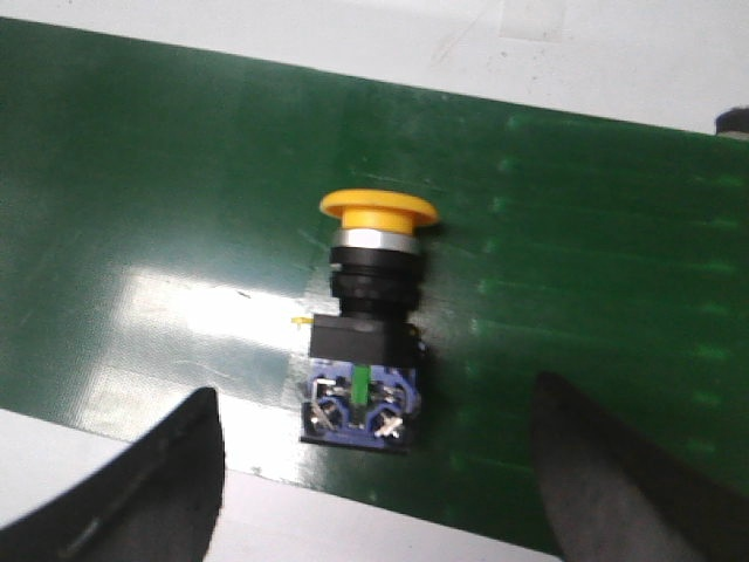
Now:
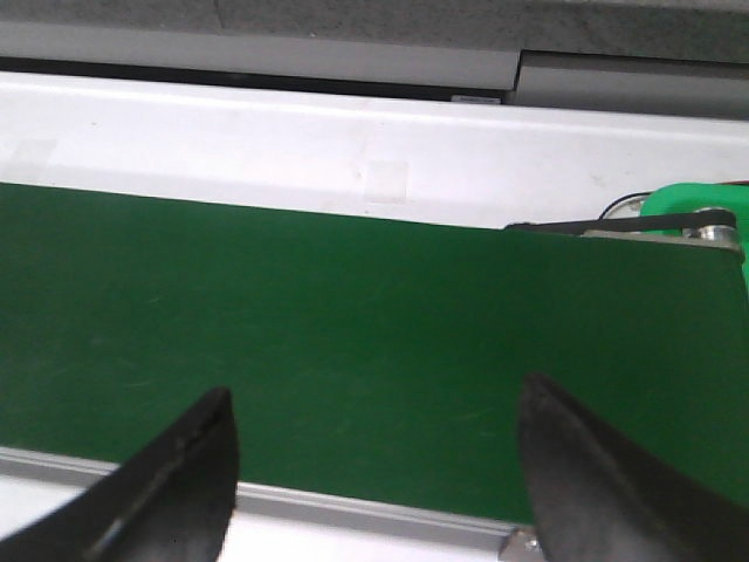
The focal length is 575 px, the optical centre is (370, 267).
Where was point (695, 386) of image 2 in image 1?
out of view
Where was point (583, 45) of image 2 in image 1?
out of view
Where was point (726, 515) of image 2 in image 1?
on the gripper
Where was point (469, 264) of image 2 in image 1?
[692, 193]
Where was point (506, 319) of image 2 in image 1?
[739, 288]
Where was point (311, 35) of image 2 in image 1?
out of view
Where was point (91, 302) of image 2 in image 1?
[149, 218]
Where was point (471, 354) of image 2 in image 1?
[681, 339]
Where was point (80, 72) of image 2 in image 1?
out of view
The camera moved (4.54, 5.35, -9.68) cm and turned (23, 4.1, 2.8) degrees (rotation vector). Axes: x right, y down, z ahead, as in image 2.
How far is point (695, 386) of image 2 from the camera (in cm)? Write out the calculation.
Match in image 1: out of view, so can't triangulate
Estimated depth ≈ 26.1 cm
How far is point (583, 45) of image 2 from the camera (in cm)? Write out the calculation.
Match in image 1: out of view, so can't triangulate
Estimated depth ≈ 40.1 cm
